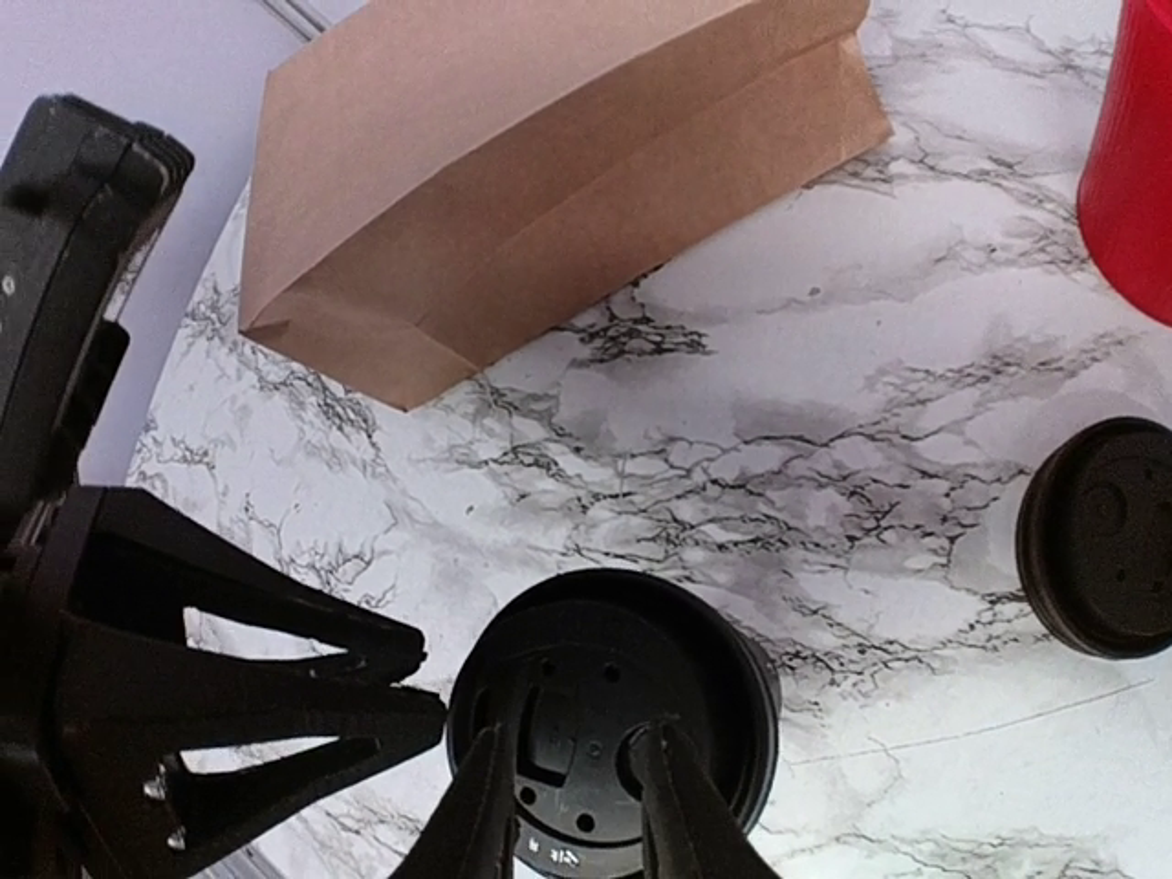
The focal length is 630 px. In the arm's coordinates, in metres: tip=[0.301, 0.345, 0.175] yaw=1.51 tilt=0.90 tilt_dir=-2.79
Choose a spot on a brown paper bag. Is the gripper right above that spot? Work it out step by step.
Brown paper bag: pixel (478, 165)
Going straight down, the gripper lands at: (763, 686)
Gap right in the image ≈ -0.063 m
Gap up in the image ≈ 0.192 m
Image right, in the arm's axes = (cos(yaw), sin(yaw)) = (cos(1.51), sin(1.51)) = (0.061, 0.998)
Image up, in the arm's axes = (-sin(yaw), cos(yaw)) = (-0.998, 0.061)
Move = gap right · image right + gap up · image up = -0.063 · (0.061, 0.998) + 0.192 · (-0.998, 0.061) = (-0.195, -0.051) m
New position = tip + move = (0.301, 0.345) + (-0.195, -0.051) = (0.106, 0.294) m
Length of the move = √((-0.195)² + (-0.051)²) = 0.202 m
Lined up (within 0.02 m)? 0.202 ≥ 0.02, so no
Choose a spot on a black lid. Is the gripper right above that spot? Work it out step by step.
Black lid: pixel (1096, 508)
Going straight down, the gripper lands at: (763, 686)
Gap right in the image ≈ 0.133 m
Gap up in the image ≈ 0.047 m
Image right, in the arm's axes = (cos(yaw), sin(yaw)) = (cos(1.51), sin(1.51)) = (0.061, 0.998)
Image up, in the arm's axes = (-sin(yaw), cos(yaw)) = (-0.998, 0.061)
Move = gap right · image right + gap up · image up = 0.133 · (0.061, 0.998) + 0.047 · (-0.998, 0.061) = (-0.039, 0.136) m
New position = tip + move = (0.301, 0.345) + (-0.039, 0.136) = (0.262, 0.481) m
Length of the move = √((-0.039)² + 0.136²) = 0.141 m
Lined up (within 0.02 m)? 0.141 ≥ 0.02, so no
